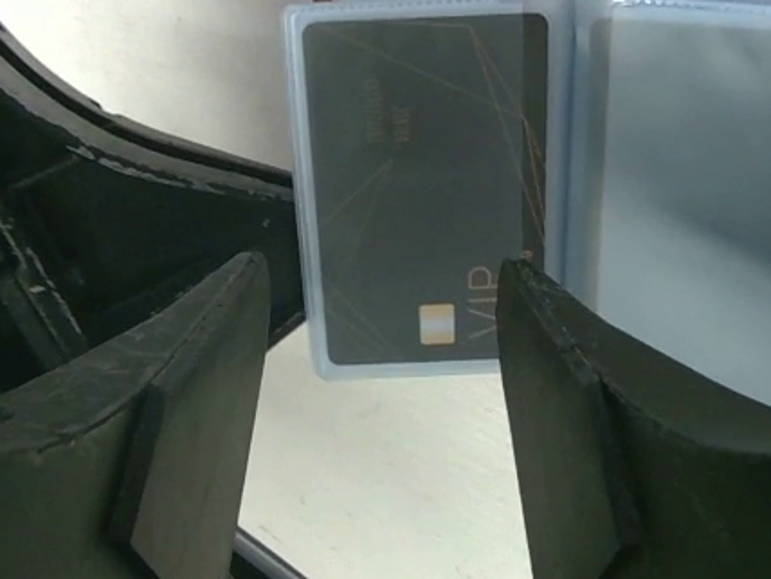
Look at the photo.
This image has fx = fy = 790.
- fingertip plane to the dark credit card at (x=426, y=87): 1.7 in
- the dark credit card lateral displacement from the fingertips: right 0.4 in
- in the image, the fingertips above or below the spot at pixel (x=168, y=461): above
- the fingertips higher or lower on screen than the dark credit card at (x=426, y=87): lower
